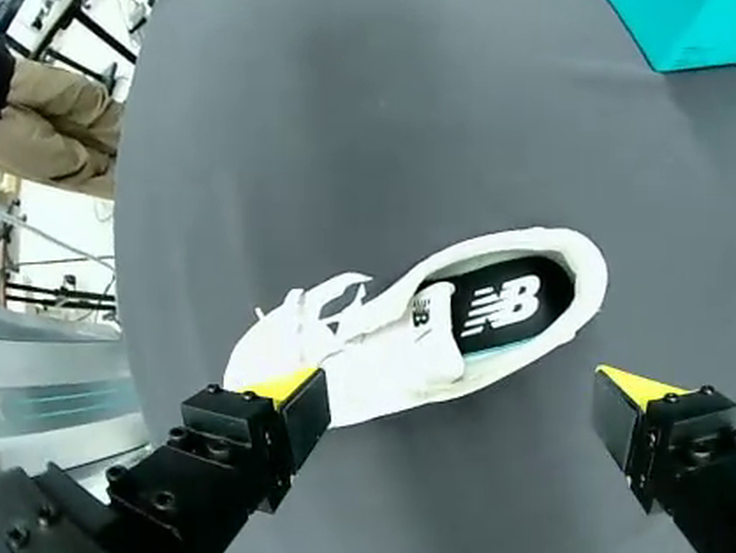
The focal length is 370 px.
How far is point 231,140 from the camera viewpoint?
357 millimetres

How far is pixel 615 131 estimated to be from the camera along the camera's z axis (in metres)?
0.247

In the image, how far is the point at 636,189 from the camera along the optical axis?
0.239 m

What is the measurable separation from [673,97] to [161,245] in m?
0.556

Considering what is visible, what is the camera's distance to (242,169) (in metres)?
0.347

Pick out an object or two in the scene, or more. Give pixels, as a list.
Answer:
- shoe (400, 342)

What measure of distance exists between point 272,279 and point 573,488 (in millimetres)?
315

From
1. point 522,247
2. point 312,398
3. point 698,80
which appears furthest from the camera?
point 698,80

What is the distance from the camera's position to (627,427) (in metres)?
0.071

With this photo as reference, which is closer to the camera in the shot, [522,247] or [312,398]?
[312,398]

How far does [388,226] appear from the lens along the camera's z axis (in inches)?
11.73

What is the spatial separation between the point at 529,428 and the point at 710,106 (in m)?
0.355

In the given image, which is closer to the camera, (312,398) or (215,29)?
(312,398)

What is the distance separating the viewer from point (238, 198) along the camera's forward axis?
34.5cm

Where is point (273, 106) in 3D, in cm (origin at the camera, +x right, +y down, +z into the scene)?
(-10.5, -16.8, 34.5)

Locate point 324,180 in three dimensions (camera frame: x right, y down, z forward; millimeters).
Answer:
(-40, -83, 318)

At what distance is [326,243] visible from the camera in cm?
31.2

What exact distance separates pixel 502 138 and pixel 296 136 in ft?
0.625
